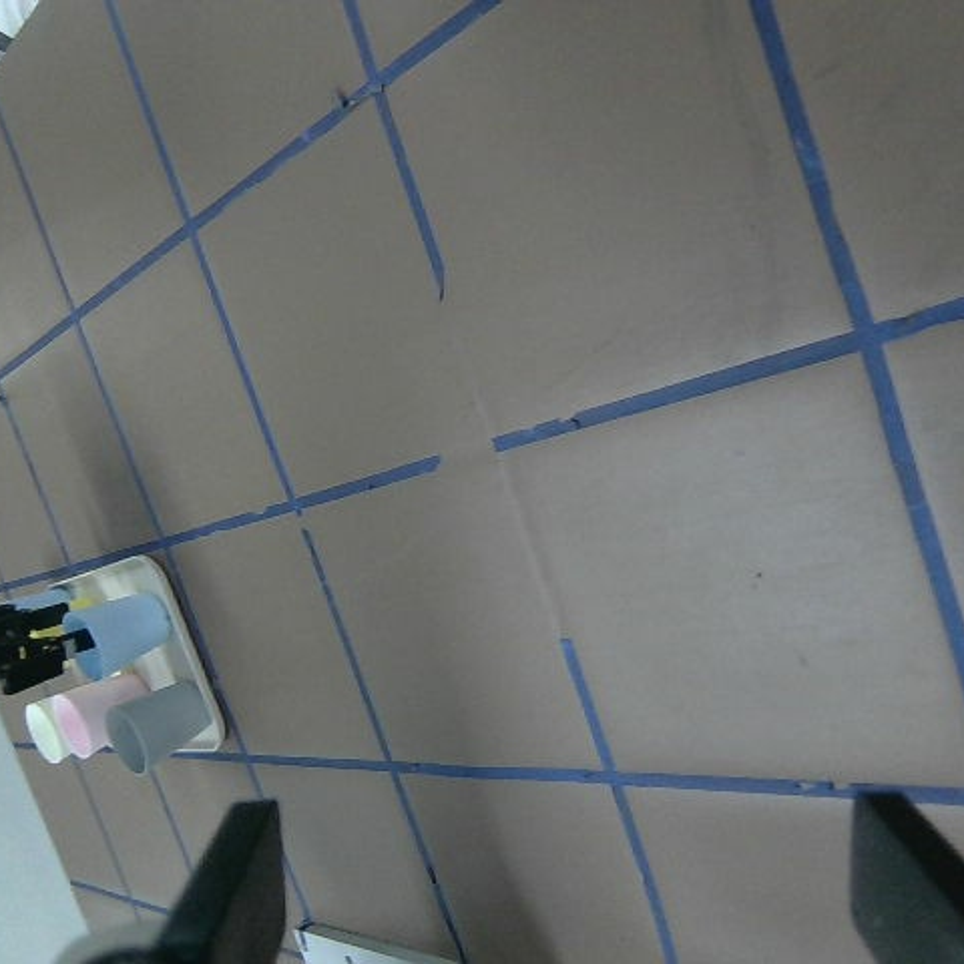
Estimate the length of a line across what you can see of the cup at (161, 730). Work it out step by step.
True size ≈ 5.7 cm
Edges: (144, 696), (171, 750)
Size in pixels = sqrt((171 - 144)^2 + (750 - 696)^2) = 60 px
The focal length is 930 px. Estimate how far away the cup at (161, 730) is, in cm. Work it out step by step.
Depth = focal length * true size / size in pixels = 930 * 5.7 / 60 = 88.3 cm
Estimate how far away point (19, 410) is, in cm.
106.2
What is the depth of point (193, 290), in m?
0.77
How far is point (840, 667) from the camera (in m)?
0.48
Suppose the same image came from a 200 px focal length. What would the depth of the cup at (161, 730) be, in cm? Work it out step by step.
Depth = focal length * true size / size in pixels = 200 * 5.7 / 60 = 19.0 cm
